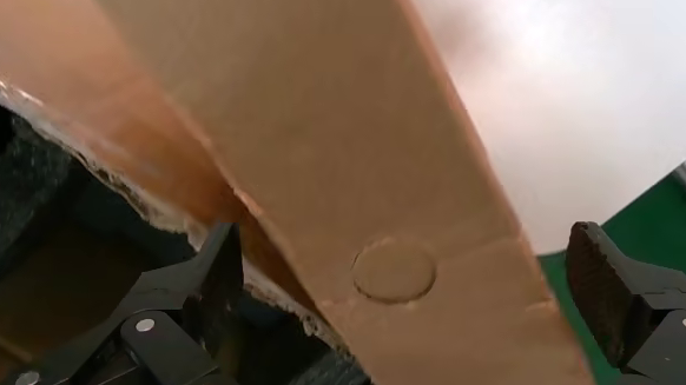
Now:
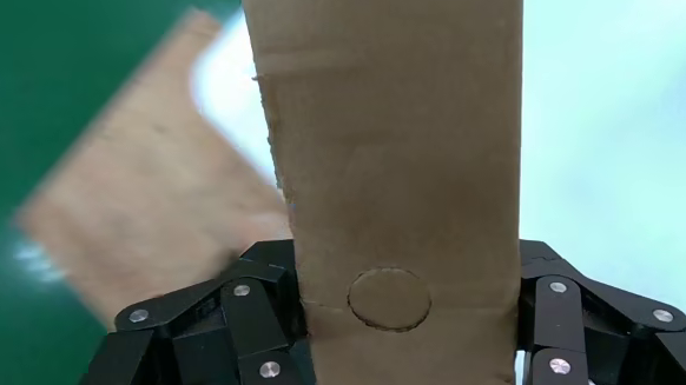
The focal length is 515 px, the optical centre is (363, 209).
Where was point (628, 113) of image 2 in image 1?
out of view
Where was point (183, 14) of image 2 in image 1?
out of view
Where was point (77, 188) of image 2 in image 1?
out of view
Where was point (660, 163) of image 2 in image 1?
out of view
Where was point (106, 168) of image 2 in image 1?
out of view
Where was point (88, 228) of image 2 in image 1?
out of view
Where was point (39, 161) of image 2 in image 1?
out of view
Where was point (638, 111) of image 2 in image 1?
out of view
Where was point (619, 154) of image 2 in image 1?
out of view
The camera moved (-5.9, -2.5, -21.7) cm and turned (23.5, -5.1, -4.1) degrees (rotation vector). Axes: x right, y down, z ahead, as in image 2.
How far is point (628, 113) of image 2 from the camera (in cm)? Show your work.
In image 1: out of view, so can't triangulate
Estimated depth ≈ 49.2 cm
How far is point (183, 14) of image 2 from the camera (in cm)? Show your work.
In image 1: out of view, so can't triangulate
Estimated depth ≈ 59.1 cm
